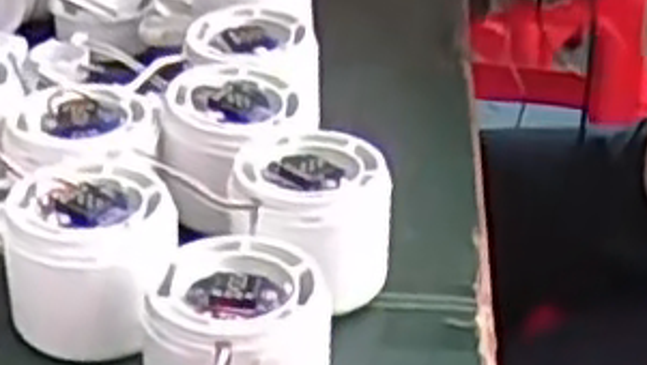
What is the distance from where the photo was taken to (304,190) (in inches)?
18.08

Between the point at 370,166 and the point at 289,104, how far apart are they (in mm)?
64

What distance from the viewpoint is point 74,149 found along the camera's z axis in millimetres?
480

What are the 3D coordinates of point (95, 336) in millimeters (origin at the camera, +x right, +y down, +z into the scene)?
(-77, 52, 442)

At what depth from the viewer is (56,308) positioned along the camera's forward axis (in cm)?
43.8

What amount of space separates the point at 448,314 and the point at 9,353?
0.158 m

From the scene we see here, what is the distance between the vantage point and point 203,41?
0.567 metres

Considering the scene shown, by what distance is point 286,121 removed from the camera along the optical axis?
0.502 metres

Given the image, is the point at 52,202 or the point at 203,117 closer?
the point at 52,202

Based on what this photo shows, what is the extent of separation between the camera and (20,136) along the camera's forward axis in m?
0.486

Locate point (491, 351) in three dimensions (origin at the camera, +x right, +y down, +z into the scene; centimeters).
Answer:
(6.0, 6.1, 46.5)

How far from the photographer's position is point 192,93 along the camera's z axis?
515mm

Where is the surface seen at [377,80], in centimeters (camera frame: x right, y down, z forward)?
(2.8, -5.3, 68.6)

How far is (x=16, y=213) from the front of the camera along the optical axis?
437 millimetres

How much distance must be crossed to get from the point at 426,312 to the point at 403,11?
0.512m

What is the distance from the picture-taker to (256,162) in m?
0.477

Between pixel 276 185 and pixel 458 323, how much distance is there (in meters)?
0.086

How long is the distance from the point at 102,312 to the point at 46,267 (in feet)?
0.079
